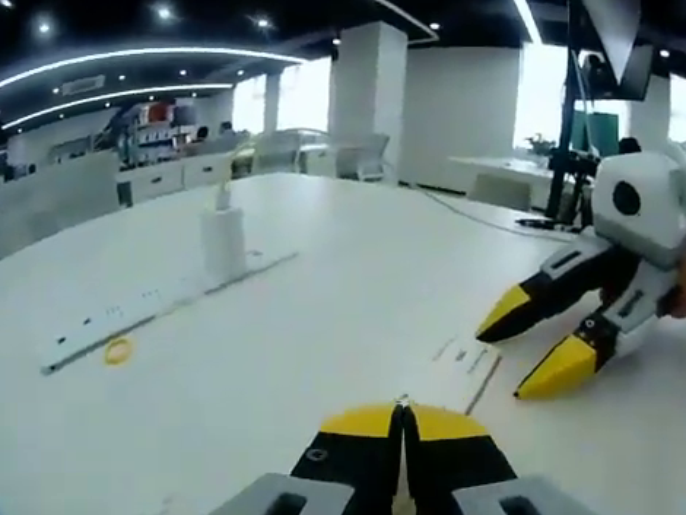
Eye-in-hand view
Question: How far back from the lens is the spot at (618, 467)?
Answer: About 88 millimetres.

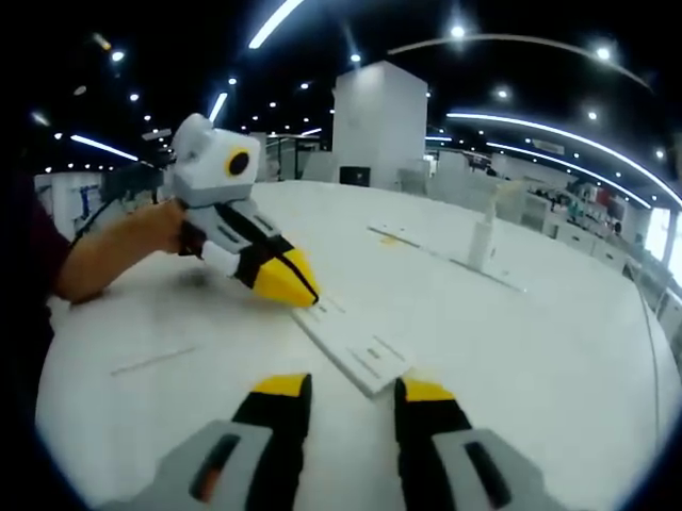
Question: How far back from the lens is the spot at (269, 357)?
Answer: About 138 millimetres.

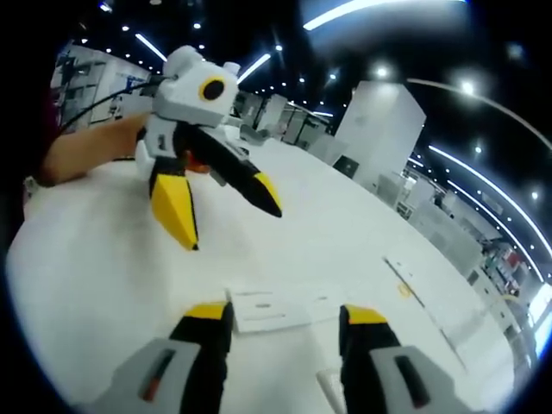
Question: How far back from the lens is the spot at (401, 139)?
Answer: About 2423 millimetres.

